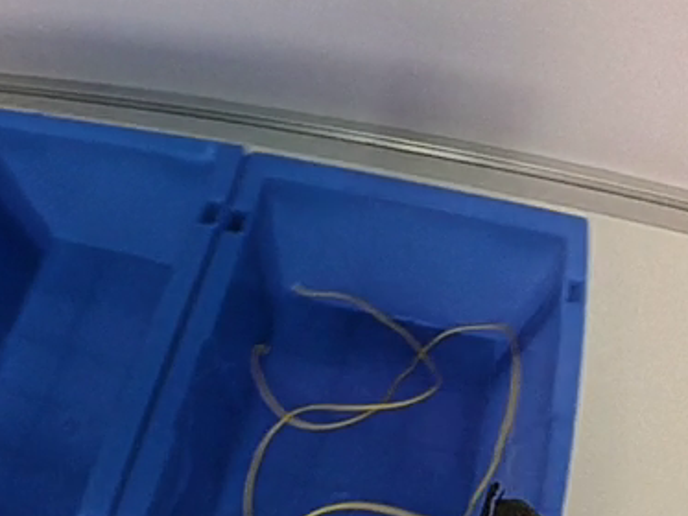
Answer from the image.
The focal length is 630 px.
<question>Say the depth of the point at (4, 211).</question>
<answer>~316 millimetres</answer>
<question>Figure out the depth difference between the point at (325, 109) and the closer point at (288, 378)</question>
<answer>~118 millimetres</answer>
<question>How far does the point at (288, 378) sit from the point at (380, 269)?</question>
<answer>~79 millimetres</answer>
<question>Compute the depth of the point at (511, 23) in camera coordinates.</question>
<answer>~354 millimetres</answer>
